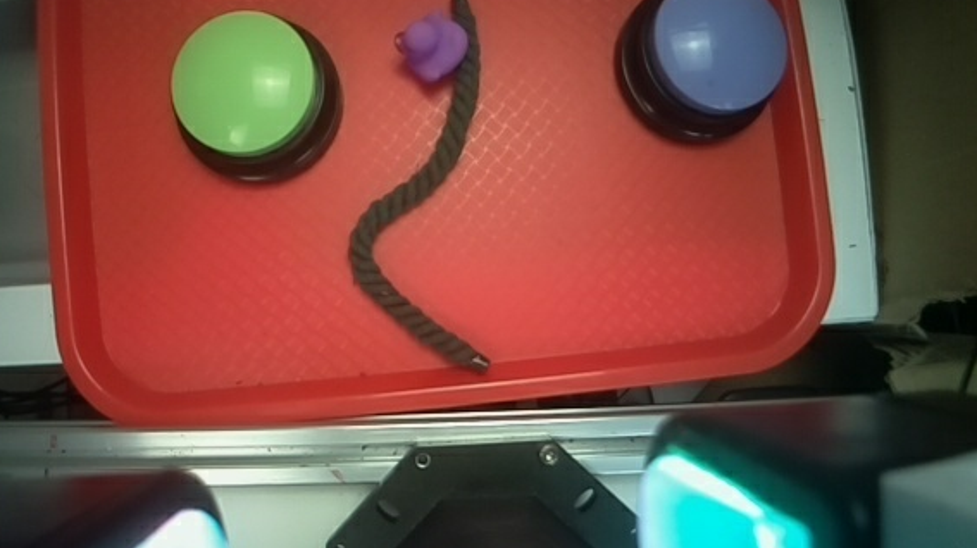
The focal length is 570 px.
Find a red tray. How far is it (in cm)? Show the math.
Position in the image: (643, 311)
Endpoints: (46, 160), (815, 117)
Apparent span = √((815 - 46)² + (160 - 117)²) = 770 px
Physical span ≈ 41.1 cm
Distance = focal length × physical span / apparent span = 570 × 41.1 / 770 = 30.4 cm
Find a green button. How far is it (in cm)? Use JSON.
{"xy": [247, 80], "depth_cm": 26.4}
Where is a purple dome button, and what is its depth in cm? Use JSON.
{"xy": [707, 45], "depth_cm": 27.3}
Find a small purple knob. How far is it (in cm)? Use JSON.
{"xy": [435, 45], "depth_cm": 27.6}
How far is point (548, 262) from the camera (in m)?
0.302
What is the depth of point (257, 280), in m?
0.297
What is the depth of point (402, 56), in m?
0.303
